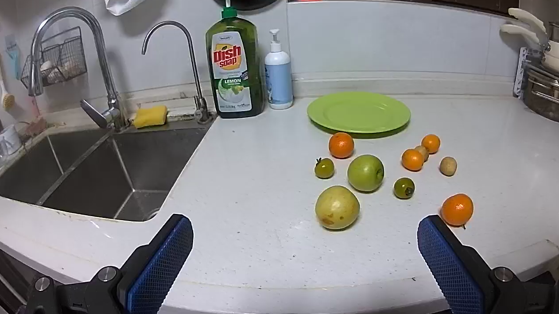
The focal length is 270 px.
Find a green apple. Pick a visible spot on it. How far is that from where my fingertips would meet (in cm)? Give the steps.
Where the fingertips would meet: at (304, 210), depth: about 13.1 cm
Green apple: at (366, 171), depth: about 34.1 cm
Ahead = object depth - fingertip depth = 34.1 - 13.1 = 21.0 cm
Right of the fingertips: about 7.9 cm
Down from the fingertips: about 0.6 cm
Distance = sqrt(ahead^2 + right^2 + down^2) = sqrt(21.0^2 + 7.9^2 + 0.6^2) = 22.4 cm
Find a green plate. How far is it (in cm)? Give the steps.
Location: (356, 113)
Opposite edges: (307, 112), (410, 112)
Apparent size = 410 - 307 = 103 px
Real size: about 21.9 cm
Distance = focal length * real size / apparent size = 270 * 21.9 / 103 = 57.4 cm
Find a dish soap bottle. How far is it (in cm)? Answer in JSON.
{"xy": [230, 39], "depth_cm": 52.2}
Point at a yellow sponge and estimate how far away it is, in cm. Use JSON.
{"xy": [147, 117], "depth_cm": 63.4}
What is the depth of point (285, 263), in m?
0.263
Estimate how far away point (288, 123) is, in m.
0.570
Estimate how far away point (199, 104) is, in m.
0.618
